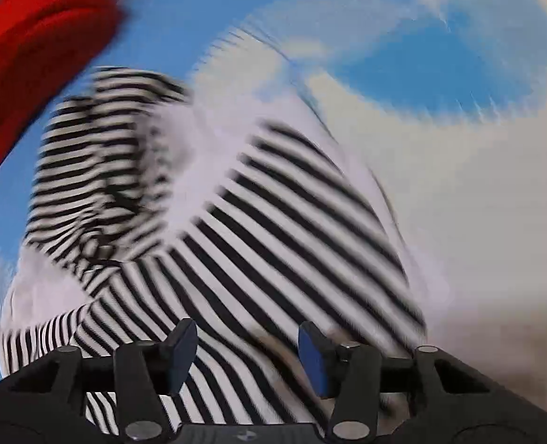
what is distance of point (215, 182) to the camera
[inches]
11.6
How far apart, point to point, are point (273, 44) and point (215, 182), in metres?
0.195
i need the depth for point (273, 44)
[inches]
14.6
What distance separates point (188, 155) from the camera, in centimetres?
33.8
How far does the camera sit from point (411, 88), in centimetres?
27.2
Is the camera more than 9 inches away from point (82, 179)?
Yes.
